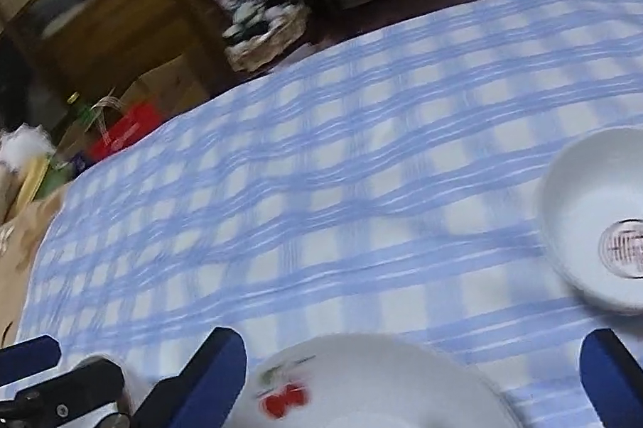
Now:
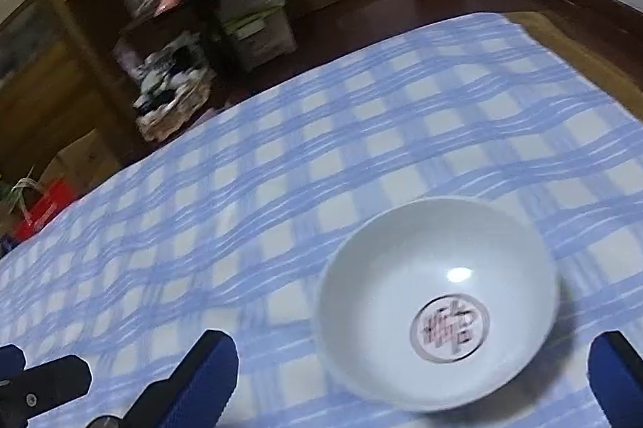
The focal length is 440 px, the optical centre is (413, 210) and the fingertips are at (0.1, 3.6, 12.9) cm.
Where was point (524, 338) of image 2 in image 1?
out of view
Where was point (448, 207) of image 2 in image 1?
out of view
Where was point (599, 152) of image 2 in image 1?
out of view
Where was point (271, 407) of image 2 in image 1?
[451, 318]
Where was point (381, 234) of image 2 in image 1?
[582, 156]
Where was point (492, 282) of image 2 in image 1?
out of view
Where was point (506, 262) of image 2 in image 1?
out of view
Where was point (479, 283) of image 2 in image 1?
out of view
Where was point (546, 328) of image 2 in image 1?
out of view
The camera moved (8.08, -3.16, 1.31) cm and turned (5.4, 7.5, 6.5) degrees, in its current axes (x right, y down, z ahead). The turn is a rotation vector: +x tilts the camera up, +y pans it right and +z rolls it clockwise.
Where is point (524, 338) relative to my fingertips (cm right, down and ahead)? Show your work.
Same point in image 1: out of view, so can't triangulate
Depth by eye ≈ 19.8 cm
Right of the camera ≈ 5.3 cm
Down from the camera ≈ 6.1 cm
From the fingertips = (right, down, depth) − fingertips = (5.3, 6.1, 19.8) − (0.1, 3.6, 12.9) = (5.2, 2.5, 6.9) cm
Is that point where the fingertips would close? no
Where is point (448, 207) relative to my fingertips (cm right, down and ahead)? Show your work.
Same point in image 1: out of view, so can't triangulate
Depth by eye ≈ 23.3 cm
Right of the camera = (x − centre x) × depth / focal length = (448 − 413) × 23.3 / 440 = 1.9 cm
Down from the camera = (y − centre y) × depth / focal length = (207 − 210) × 23.3 / 440 = -0.2 cm
From the fingertips = (right, down, depth) − fingertips = (1.9, -0.2, 23.3) − (0.1, 3.6, 12.9) = (1.8, -3.8, 10.4) cm
Is that point where the fingertips would close? no
